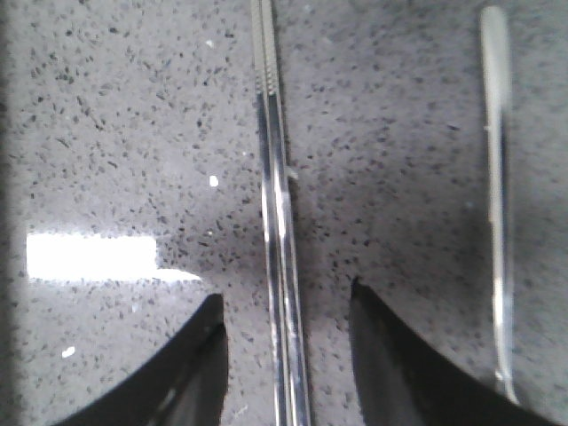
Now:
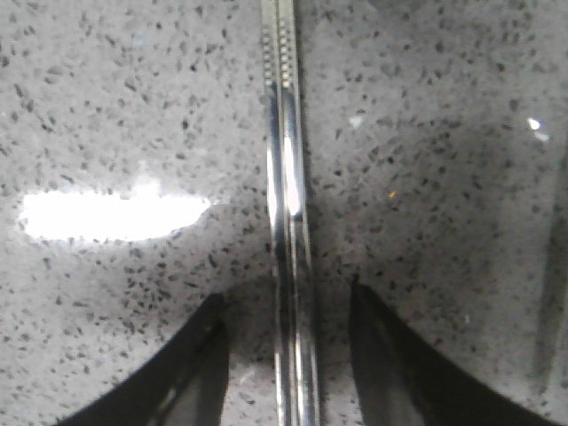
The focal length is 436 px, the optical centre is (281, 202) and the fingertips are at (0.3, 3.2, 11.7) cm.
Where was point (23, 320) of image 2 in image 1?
[74, 275]
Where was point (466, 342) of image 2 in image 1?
[412, 285]
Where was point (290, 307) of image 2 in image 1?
[279, 264]
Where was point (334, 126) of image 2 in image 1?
[306, 123]
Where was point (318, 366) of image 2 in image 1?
[301, 307]
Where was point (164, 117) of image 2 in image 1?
[184, 118]
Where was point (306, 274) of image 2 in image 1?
[290, 236]
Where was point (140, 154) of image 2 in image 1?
[167, 145]
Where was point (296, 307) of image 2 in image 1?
[283, 264]
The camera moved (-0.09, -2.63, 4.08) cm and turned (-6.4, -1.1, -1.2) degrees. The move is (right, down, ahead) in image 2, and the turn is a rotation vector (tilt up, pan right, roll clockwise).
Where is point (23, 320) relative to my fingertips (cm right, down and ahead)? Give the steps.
Match in image 1: (74, 275)
Lens distortion: small
With the camera's turn undone = (74, 275) rotated by (6.4, 1.1, 1.2) degrees = (86, 221)
Parallax in y = 221 - 320 = -99 px
Pixels from centre = 221 - 202 = 19 px
Depth = (focal length × move down - pixels from centre × move ahead) / parallax = (436 × (-2.63) - 19 × 4.08) / (-99) = (-1146.68 - 77.52) / (-99) = -1224.2 / (-99) = 12.4 cm
Right of the camera = (x - centre x) × depth / focal length = (23 - 281) × 12.4 / 436 = -7.3 cm
Down from the camera = (y - centre y) × depth / focal length = (320 - 202) × 12.4 / 436 = 3.4 cm
From the fingertips = (right, down, depth) - fingertips = (-7.3, 3.4, 12.4) - (0.3, 3.2, 11.7) = (-7.6, 0.2, 0.7) cm
Is that point where the fingertips would close? no
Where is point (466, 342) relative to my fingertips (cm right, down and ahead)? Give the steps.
Match in image 1: (412, 285)
Lens distortion: small
With the camera's turn undone = (412, 285) rotated by (6.4, 1.1, 1.2) degrees = (418, 238)
Parallax in y = 238 - 342 = -104 px
Pixels from centre = 238 - 202 = 36 px
Depth = (focal length × move down - pixels from centre × move ahead) / parallax = (436 × (-2.63) - 36 × 4.08) / (-104) = (-1146.68 - 146.88) / (-104) = -1293.56 / (-104) = 12.4 cm
Right of the camera = (x - centre x) × depth / focal length = (466 - 281) × 12.4 / 436 = 5.3 cm
Down from the camera = (y - centre y) × depth / focal length = (342 - 202) × 12.4 / 436 = 4.0 cm
From the fingertips = (right, down, depth) - fingertips = (5.3, 4.0, 12.4) - (0.3, 3.2, 11.7) = (5.0, 0.8, 0.7) cm
Is that point where the fingertips would close? maybe
